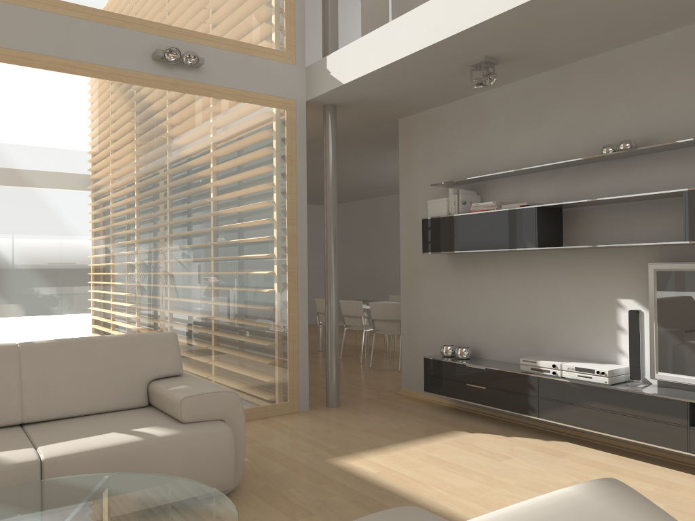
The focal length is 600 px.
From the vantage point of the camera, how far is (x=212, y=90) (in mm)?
4772

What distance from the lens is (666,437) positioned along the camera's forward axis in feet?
11.5

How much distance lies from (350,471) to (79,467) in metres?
1.58

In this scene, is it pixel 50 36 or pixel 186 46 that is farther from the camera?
pixel 186 46

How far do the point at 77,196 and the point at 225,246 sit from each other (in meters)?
1.15

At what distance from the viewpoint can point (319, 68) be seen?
510cm

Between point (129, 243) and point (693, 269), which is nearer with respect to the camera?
point (693, 269)

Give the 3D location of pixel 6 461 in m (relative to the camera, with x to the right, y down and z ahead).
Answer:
(-1.46, 0.86, 2.58)

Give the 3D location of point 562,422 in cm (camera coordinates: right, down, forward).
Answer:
(146, 110, 408)

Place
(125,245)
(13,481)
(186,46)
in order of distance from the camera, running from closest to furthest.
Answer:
(13,481)
(125,245)
(186,46)

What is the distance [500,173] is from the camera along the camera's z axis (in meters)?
4.65

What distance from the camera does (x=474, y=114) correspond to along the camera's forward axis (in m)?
5.14

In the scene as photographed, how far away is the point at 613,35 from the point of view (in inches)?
152

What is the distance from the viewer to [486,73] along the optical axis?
4226 millimetres

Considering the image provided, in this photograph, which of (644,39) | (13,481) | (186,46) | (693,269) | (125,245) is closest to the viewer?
(13,481)

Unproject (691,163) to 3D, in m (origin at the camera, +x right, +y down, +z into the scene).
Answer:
(2.10, -0.60, 3.68)

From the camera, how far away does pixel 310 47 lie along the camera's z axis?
28.9 ft

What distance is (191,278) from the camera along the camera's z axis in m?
4.65

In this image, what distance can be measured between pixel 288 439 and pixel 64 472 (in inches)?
74.6

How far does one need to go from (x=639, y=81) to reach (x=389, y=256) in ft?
27.1

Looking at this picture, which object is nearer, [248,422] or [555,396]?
[555,396]

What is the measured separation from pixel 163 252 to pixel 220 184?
714 millimetres

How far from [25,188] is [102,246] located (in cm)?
62
